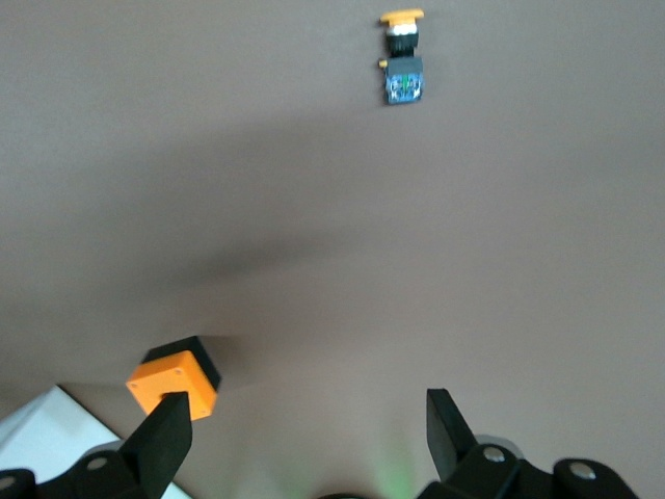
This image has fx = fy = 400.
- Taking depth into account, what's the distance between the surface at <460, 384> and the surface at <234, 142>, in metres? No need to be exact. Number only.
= 0.43
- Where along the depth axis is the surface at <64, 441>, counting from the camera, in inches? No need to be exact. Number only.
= 20
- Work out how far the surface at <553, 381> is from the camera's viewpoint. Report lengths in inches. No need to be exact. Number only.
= 22
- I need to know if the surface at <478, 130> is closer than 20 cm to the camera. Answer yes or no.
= no
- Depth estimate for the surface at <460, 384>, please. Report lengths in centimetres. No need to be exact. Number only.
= 55
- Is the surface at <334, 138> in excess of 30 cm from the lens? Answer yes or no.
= yes
